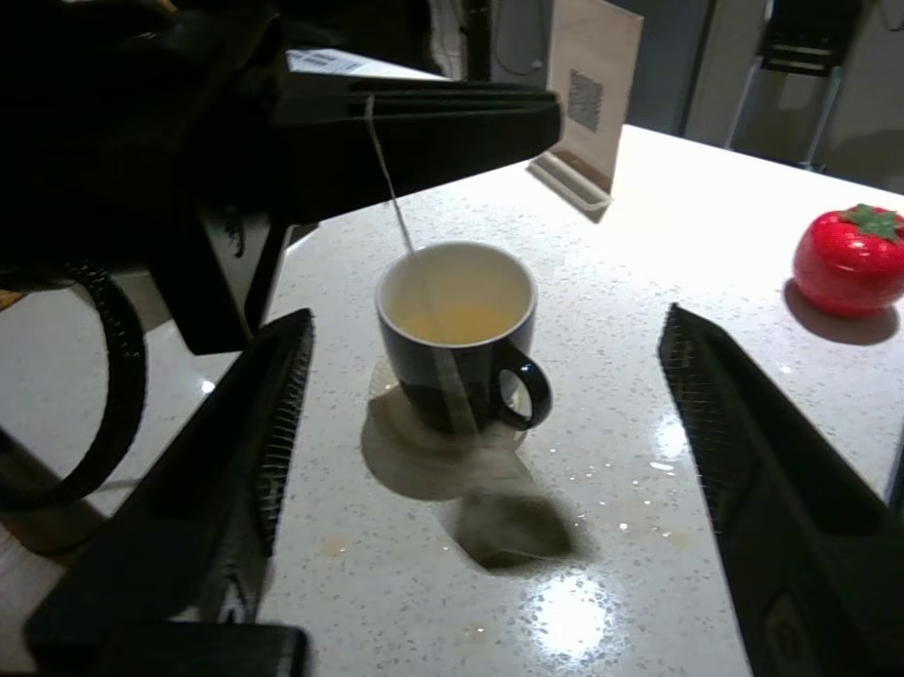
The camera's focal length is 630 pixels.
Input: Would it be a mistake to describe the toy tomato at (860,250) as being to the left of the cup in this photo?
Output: yes
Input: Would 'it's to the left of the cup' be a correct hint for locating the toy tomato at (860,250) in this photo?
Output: no
